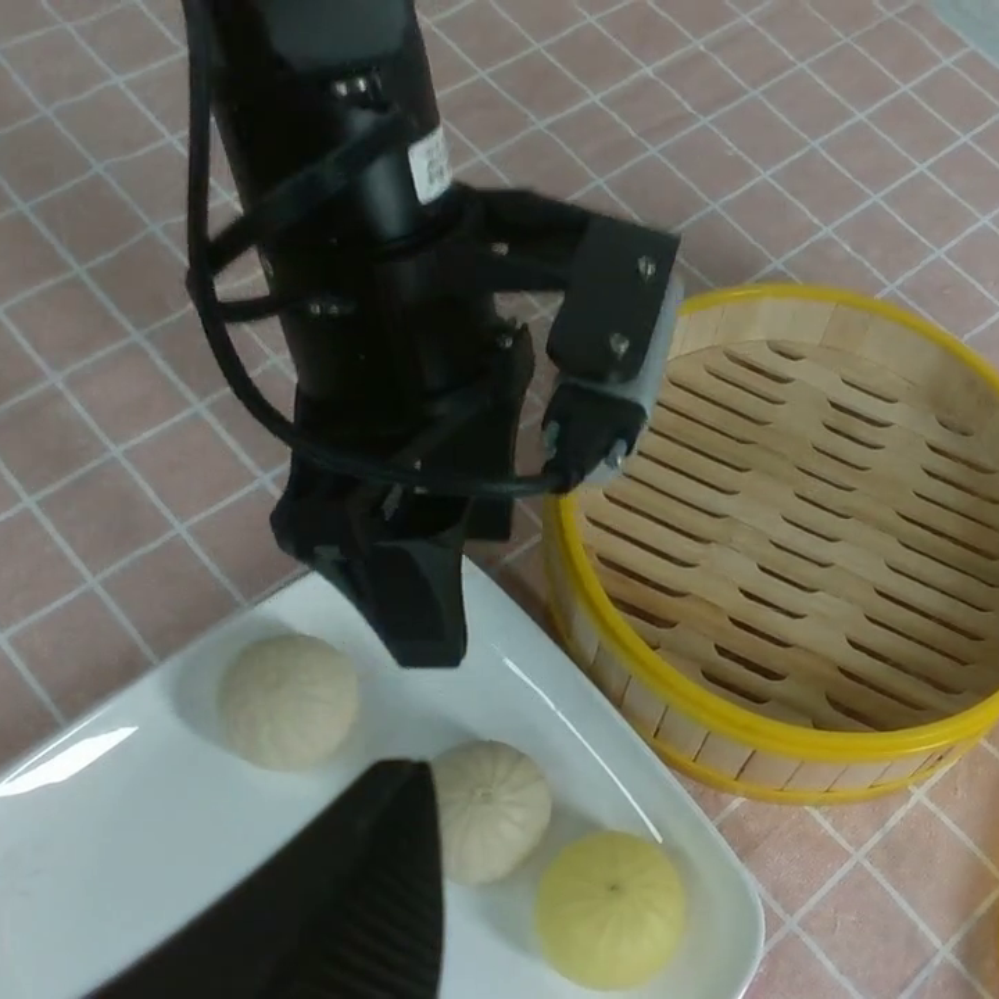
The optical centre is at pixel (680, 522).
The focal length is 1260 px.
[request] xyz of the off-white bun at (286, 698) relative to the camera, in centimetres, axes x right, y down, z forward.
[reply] (-14.8, 6.6, 47.4)
